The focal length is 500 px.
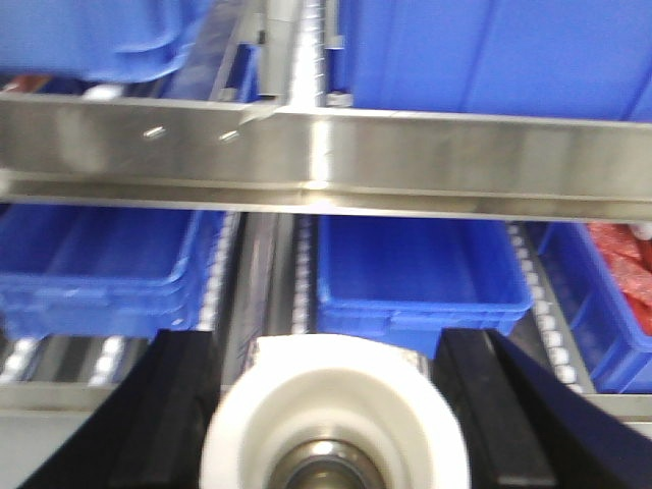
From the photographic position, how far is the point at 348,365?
0.329 feet

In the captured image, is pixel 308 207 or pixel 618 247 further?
pixel 618 247

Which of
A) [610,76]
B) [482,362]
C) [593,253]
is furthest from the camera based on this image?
[593,253]

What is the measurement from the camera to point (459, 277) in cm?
96.3

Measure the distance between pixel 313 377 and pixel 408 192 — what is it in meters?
0.360

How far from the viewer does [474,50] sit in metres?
0.369

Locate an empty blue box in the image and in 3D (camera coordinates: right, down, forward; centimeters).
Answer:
(418, 269), at (17.9, 8.3, 97.1)

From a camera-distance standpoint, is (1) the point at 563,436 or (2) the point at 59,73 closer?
(1) the point at 563,436

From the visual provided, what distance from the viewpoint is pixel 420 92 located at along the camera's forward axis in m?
0.389

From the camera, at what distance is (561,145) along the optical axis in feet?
1.380

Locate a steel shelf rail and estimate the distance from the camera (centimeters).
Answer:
(326, 153), 41.7 centimeters

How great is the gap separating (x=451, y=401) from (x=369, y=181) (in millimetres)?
351

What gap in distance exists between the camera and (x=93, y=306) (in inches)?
31.73

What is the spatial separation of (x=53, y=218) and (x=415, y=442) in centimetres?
100.1

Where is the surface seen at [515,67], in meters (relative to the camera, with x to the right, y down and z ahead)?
(0.144, -0.120, 0.383)

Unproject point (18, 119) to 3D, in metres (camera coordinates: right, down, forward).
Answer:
(-0.233, -0.081, 0.387)

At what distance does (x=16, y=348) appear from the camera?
34.22 inches

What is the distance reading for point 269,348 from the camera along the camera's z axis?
0.104 metres

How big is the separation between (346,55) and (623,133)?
23.6cm
